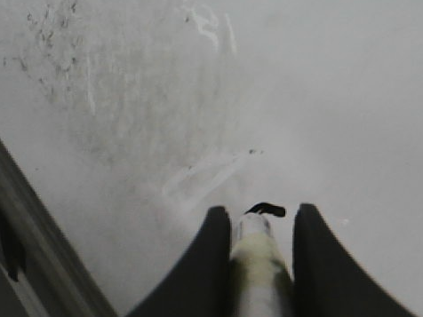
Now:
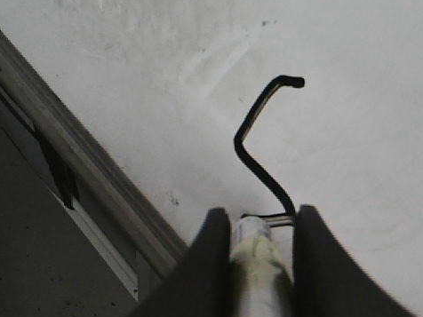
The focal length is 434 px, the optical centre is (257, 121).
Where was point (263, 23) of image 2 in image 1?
[250, 151]
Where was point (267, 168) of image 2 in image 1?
hidden
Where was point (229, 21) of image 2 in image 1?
[218, 144]
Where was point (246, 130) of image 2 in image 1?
hidden
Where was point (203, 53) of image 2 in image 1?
[189, 170]
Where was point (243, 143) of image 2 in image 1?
hidden
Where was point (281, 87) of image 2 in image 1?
[261, 213]
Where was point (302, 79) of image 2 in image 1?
[282, 209]
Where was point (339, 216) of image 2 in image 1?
out of view
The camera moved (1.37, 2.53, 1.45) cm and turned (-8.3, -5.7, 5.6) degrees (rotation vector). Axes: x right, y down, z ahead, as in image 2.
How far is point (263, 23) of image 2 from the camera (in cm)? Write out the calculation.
In image 1: (250, 151)
Lens distortion: small
With the camera's turn undone = (250, 151) rotated by (8.3, 5.7, -5.6) degrees = (293, 86)
Parallax in y = 86 − 23 = 63 px
Pixels from centre = 86 − 121 = -35 px
Depth = (focal length × move down − pixels from centre × move ahead) / parallax = (434 × 2.53 − (-35) × 1.45) / 63 = (1098.02 − (-50.75)) / 63 = 1148.77 / 63 = 18.2 cm
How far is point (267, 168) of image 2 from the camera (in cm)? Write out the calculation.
In image 1: hidden, so can't triangulate
Depth ≈ 18.4 cm
